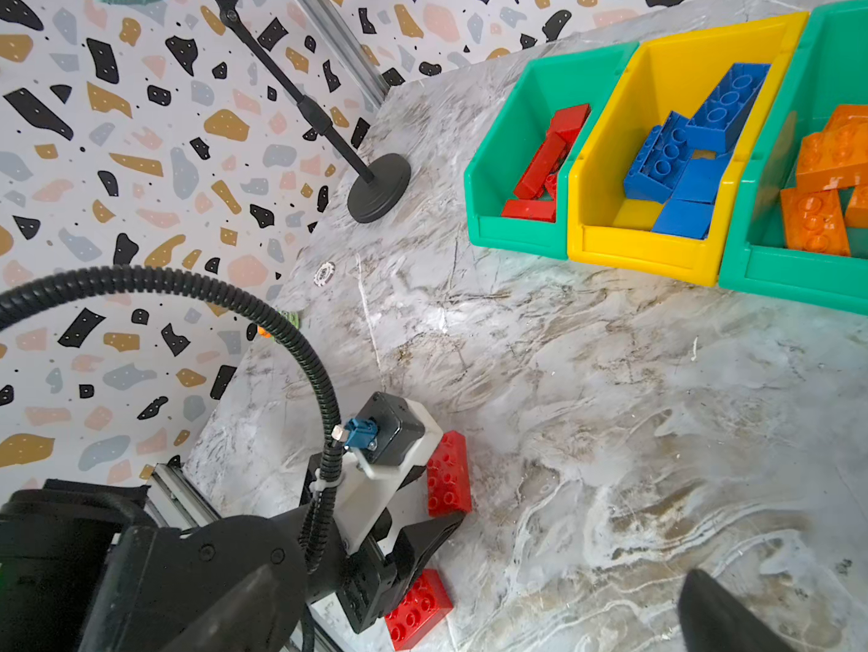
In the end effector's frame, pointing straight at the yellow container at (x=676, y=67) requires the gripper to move up.
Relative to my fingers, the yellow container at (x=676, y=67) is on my right.
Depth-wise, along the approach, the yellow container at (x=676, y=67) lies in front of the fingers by 35 centimetres.
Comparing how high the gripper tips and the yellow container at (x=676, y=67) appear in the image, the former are lower.
